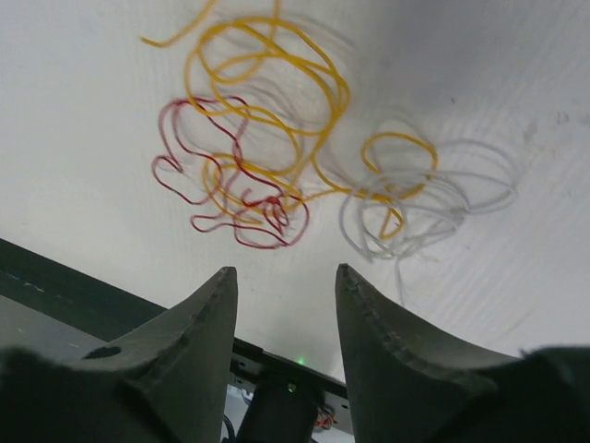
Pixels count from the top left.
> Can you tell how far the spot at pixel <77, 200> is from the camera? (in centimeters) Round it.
About 29 cm.
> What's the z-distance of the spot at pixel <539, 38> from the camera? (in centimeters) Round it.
About 14 cm.
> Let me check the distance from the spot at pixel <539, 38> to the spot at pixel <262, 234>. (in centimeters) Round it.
About 17 cm.
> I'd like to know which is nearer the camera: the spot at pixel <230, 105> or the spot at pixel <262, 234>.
The spot at pixel <230, 105>.
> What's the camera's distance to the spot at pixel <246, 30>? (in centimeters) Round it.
About 17 cm.
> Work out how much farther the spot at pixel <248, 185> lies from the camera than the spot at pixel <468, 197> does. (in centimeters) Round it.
About 4 cm.
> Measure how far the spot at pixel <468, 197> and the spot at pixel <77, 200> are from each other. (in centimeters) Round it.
About 26 cm.
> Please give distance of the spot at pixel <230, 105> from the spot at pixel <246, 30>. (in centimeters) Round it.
About 4 cm.
